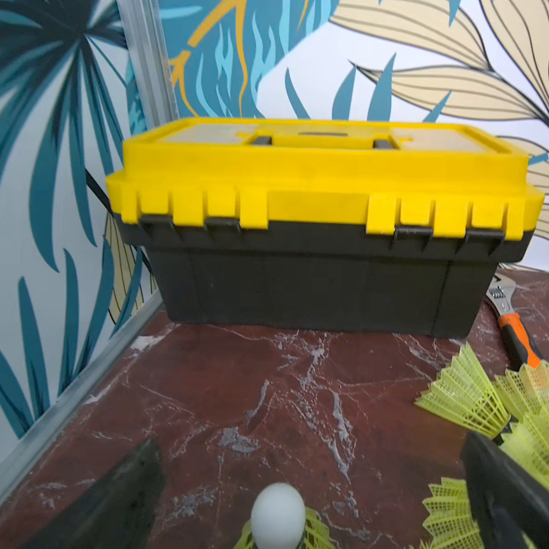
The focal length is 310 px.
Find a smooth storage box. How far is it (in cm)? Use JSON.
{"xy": [296, 223], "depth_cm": 25.2}
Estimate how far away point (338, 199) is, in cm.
24.0
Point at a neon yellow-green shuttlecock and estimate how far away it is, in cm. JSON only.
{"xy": [460, 397], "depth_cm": 22.9}
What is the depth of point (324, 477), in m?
0.221
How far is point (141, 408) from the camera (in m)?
0.262
